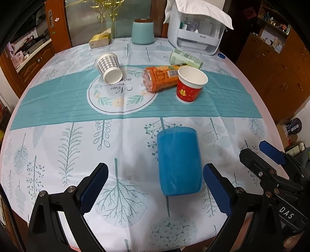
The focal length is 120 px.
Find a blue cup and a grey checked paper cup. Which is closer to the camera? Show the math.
Blue cup: pixel (178, 160), depth ≈ 16.3 cm
Grey checked paper cup: pixel (109, 67), depth ≈ 25.7 cm
Comparison: 16.3 < 25.7
Closer: blue cup
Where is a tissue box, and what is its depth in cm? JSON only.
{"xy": [100, 39], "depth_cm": 40.9}
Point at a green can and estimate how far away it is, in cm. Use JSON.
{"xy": [185, 59], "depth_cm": 32.0}
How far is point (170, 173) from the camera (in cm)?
15.9
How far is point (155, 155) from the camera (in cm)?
21.7
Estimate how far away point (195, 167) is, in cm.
16.1
